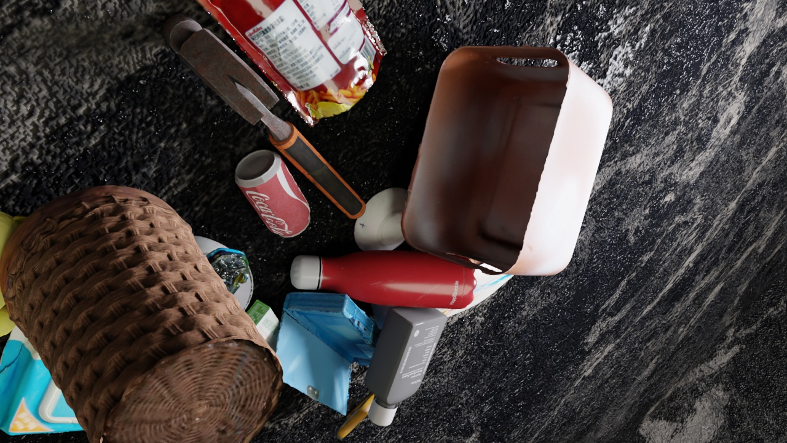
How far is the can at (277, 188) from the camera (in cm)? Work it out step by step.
Edges: (247, 154), (300, 233)
True size parallel to the image plane ≈ 10.5 cm
Size in the image = √((300 − 247)² + (233 − 154)²) = 95 px
Focal length ≈ 560 px
Depth = focal length × true size ÷ size in the image = 560 × 10.5 ÷ 95 = 61.9 cm
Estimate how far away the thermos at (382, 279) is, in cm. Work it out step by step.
Edges: (289, 272), (475, 282)
True size parallel to the image plane ≈ 24.2 cm
Size in the image = √((475 − 289)² + (282 − 272)²) = 186 px
Depth = focal length × true size ÷ size in the image = 560 × 24.2 ÷ 186 = 72.9 cm
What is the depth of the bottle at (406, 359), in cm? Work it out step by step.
Edges: (421, 308), (374, 424)
True size parallel to the image plane ≈ 17.1 cm
Size in the image = √((421 − 374)² + (424 − 308)²) = 125 px
Depth = focal length × true size ÷ size in the image = 560 × 17.1 ÷ 125 = 76.6 cm
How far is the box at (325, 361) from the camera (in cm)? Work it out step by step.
Edges: (339, 293), (339, 413)
True size parallel to the image plane ≈ 16.2 cm
Size in the image = 413 − 293 = 120 px
Depth = focal length × true size ÷ size in the image = 560 × 16.2 ÷ 120 = 75.6 cm
